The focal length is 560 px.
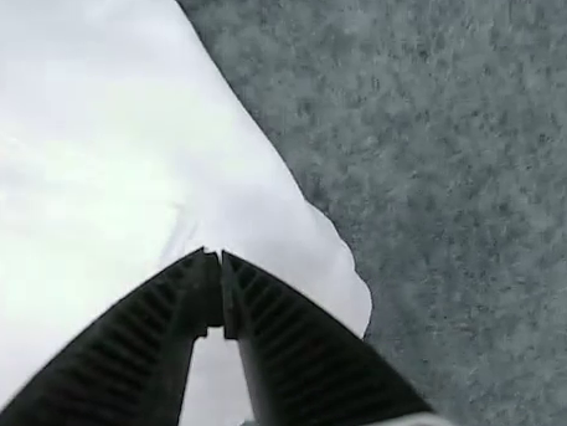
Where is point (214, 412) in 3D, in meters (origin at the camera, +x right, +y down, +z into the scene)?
(-0.022, 0.064, 0.184)

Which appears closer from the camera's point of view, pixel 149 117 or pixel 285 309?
pixel 285 309

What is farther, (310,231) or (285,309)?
(310,231)

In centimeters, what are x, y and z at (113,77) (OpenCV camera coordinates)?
(-4.9, -3.9, 16.0)

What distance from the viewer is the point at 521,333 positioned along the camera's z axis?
0.765ft

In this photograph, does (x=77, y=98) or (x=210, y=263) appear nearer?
(x=210, y=263)

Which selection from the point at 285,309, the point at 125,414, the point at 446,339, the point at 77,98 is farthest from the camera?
the point at 446,339

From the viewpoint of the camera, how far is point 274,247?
0.190 meters

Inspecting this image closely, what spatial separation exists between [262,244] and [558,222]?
0.118 metres

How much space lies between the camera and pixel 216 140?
17.4 cm

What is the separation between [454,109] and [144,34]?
107 mm

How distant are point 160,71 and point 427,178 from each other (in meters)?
0.099

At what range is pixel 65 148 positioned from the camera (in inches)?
6.35

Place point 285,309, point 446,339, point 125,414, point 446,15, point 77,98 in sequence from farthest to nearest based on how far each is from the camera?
1. point 446,339
2. point 446,15
3. point 77,98
4. point 285,309
5. point 125,414

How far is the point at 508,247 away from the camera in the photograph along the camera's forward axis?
219mm

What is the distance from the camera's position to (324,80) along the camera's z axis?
0.587ft

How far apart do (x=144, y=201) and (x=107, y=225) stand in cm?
1.3

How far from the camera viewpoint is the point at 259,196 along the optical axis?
184 millimetres

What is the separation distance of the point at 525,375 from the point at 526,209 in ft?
0.241

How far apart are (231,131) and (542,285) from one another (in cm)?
14.1

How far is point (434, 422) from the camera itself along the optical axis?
0.083 meters

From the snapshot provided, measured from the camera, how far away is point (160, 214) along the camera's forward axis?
17.5 cm

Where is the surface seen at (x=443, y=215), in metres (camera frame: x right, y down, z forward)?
(0.058, 0.001, 0.206)
